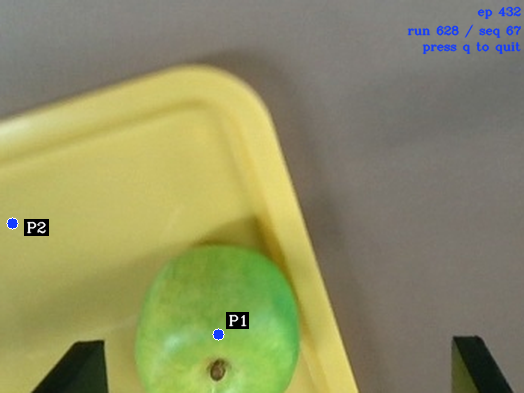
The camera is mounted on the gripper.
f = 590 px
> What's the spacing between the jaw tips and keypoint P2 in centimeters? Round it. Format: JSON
{"result_cm": 20}
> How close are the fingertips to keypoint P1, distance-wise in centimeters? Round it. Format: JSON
{"result_cm": 10}
